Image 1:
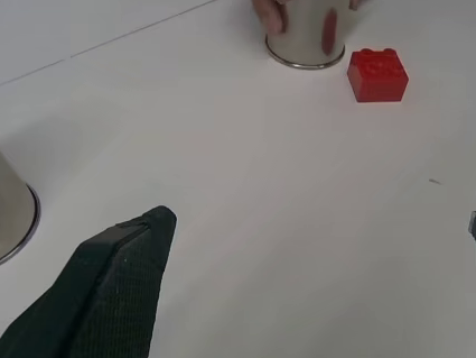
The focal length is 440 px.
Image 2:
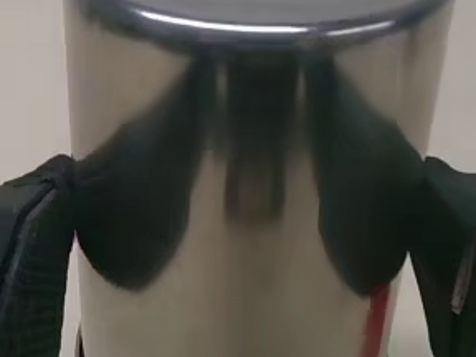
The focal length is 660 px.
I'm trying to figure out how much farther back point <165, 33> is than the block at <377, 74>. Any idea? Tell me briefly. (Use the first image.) Something like 57 millimetres.
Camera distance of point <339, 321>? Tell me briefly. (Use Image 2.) 95 millimetres from the camera.
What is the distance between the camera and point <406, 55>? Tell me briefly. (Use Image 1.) Depth: 327 millimetres.
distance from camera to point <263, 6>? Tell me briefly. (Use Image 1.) Looks like 303 millimetres.
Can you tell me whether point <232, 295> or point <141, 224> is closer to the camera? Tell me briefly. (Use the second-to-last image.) point <141, 224>
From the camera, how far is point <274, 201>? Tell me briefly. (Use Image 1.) 239 millimetres.
